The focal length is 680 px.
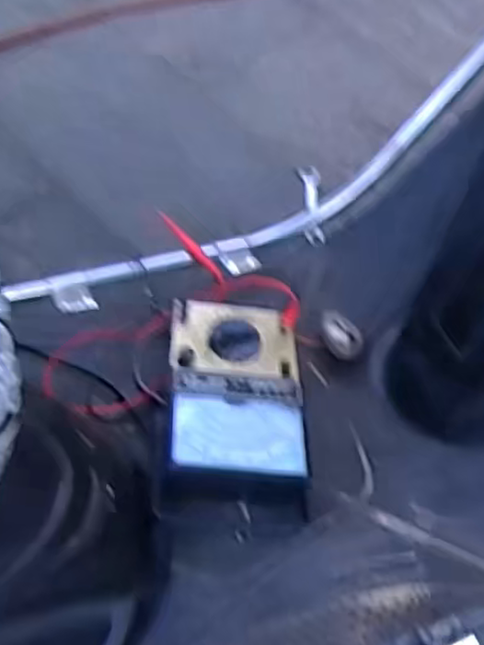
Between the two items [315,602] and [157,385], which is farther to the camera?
[157,385]

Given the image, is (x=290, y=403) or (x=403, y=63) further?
(x=403, y=63)

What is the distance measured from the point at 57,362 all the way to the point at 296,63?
840mm

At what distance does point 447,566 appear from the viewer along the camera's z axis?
539 millimetres

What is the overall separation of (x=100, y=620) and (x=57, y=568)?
0.237ft

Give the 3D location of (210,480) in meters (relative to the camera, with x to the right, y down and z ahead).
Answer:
(-0.025, 0.123, 0.531)

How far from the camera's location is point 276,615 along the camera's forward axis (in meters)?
0.499

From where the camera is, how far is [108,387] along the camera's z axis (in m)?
0.585

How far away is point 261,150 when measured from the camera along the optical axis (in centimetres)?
111.9

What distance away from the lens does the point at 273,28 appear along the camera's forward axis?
1242 millimetres

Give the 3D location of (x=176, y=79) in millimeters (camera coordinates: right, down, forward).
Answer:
(-116, -428, 1177)

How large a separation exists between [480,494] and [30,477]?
36.1 centimetres

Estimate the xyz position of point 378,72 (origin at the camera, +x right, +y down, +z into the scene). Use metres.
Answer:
(0.244, -0.448, 1.210)

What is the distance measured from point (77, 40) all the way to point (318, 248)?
2.516 feet

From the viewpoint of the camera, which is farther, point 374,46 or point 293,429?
point 374,46

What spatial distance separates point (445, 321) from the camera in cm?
53.9

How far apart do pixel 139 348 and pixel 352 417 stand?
0.201 m

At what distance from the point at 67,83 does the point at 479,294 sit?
90.5cm

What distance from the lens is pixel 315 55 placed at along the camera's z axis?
1.209 meters

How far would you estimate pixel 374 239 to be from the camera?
702mm

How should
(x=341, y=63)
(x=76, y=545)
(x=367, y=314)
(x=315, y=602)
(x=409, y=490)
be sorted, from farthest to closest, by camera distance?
(x=341, y=63), (x=367, y=314), (x=409, y=490), (x=315, y=602), (x=76, y=545)

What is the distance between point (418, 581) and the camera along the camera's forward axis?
530 millimetres

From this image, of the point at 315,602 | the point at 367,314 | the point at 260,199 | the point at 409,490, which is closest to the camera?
the point at 315,602
